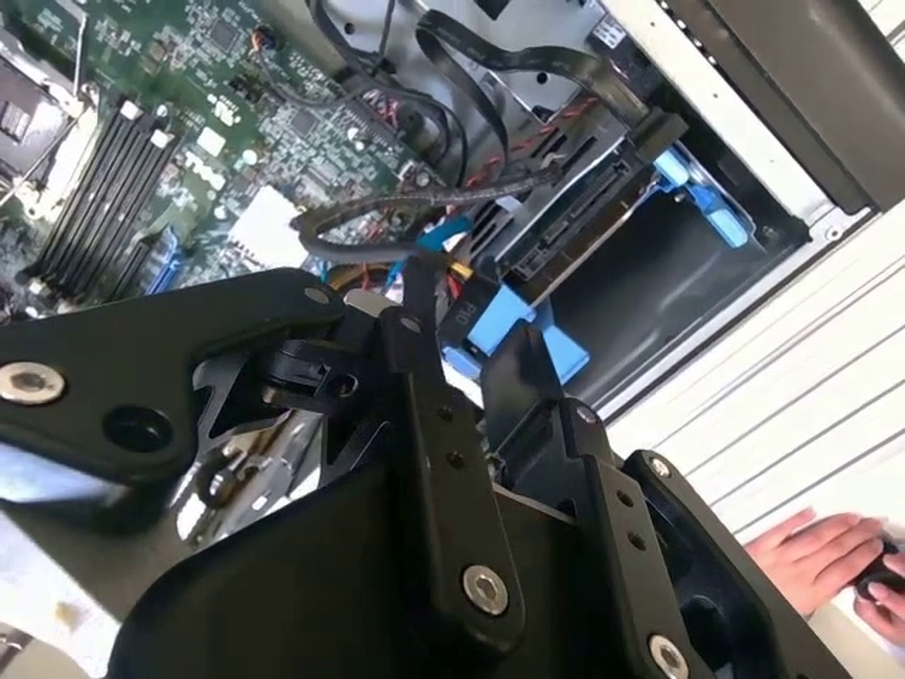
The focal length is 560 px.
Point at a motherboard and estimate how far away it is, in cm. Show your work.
Location: (200, 161)
Edges: (57, 152), (413, 152)
Span in pixels = 413 − 57 = 356 px
Actual span ≈ 21.9 cm
Depth = focal length × actual span ÷ span in pixels = 560 × 21.9 ÷ 356 = 34.4 cm
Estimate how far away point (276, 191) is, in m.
0.336
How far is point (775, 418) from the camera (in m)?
0.400
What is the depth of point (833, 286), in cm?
35.3
